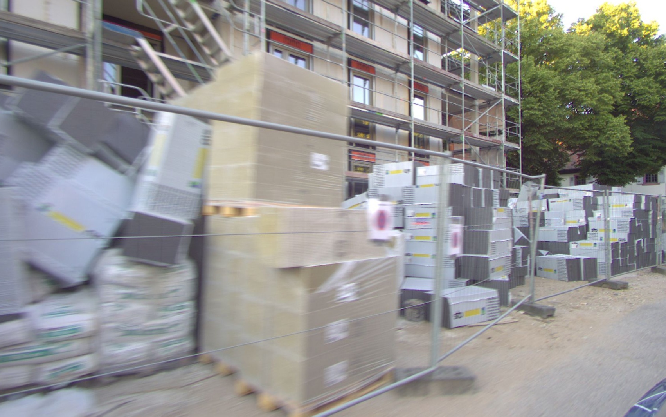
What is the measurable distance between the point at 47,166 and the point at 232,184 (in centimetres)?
189

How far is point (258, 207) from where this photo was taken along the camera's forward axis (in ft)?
11.2

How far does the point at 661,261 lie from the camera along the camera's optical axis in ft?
33.1

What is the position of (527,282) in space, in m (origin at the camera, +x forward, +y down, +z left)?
(8.49, 1.56, -4.27)

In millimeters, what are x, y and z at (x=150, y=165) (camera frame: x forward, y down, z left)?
(3901, -411, 1831)

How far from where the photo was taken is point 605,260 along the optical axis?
9761mm

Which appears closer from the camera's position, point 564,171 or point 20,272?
point 20,272

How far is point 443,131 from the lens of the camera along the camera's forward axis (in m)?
14.7

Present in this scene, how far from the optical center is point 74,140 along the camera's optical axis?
4.00 m

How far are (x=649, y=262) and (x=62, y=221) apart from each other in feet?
39.5

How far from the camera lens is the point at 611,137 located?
24654 millimetres

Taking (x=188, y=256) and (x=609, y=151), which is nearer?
(x=188, y=256)

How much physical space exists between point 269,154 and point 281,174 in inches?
8.7

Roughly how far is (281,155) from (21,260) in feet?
7.34

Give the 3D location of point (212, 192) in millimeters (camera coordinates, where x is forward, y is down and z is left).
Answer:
(4028, -157, 1248)

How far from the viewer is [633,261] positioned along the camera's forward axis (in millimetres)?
10185

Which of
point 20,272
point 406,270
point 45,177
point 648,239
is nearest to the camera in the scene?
point 20,272

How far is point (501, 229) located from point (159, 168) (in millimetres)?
5638

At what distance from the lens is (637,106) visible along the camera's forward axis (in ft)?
105

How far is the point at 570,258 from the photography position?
892cm

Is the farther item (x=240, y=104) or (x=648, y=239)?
(x=648, y=239)

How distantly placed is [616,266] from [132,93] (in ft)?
37.3

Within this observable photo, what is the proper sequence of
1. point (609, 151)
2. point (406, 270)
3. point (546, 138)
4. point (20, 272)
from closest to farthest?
1. point (20, 272)
2. point (406, 270)
3. point (546, 138)
4. point (609, 151)
